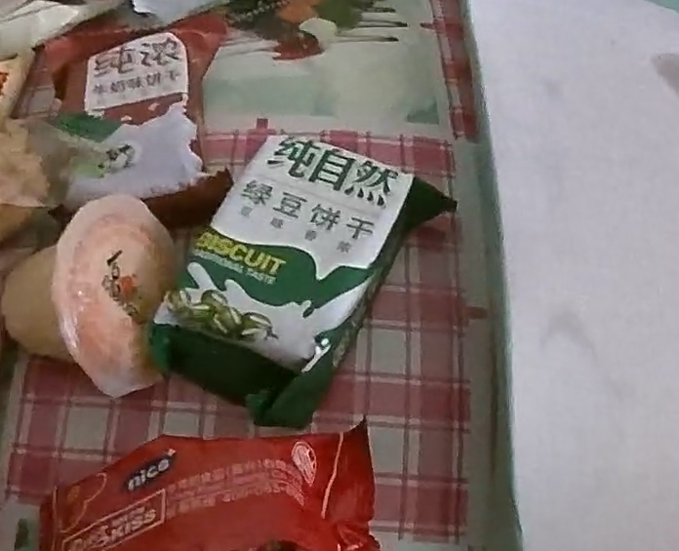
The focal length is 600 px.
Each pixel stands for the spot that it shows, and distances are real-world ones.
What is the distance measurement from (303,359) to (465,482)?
5.3 centimetres

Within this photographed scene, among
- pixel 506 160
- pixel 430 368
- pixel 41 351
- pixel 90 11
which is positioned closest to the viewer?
pixel 41 351

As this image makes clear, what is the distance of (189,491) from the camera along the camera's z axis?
10.3 cm

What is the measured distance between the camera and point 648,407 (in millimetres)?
152

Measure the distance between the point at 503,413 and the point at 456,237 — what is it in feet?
0.202

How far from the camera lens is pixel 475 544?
13.4 cm

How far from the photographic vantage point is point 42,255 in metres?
0.134

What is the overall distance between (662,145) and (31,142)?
208 millimetres

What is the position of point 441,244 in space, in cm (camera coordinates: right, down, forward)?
(3.0, -1.0, 17.4)

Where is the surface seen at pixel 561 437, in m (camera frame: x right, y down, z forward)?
(0.059, 0.038, 0.146)

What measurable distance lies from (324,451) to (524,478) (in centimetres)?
5.7

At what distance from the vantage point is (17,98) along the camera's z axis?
0.188 meters

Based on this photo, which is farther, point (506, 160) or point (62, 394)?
point (506, 160)

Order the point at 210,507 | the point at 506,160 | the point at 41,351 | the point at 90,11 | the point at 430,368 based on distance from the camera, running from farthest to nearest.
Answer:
1. the point at 90,11
2. the point at 506,160
3. the point at 430,368
4. the point at 41,351
5. the point at 210,507

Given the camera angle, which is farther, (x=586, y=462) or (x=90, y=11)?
(x=90, y=11)

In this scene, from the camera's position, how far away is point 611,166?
0.191m

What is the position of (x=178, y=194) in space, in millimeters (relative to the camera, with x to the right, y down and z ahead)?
(-41, -23, 155)

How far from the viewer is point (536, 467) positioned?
0.142 metres

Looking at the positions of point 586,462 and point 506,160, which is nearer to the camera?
point 586,462

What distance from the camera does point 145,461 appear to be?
0.376ft

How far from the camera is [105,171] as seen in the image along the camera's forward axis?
0.152 metres

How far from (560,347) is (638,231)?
55mm

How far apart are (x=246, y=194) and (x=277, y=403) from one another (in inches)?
2.08
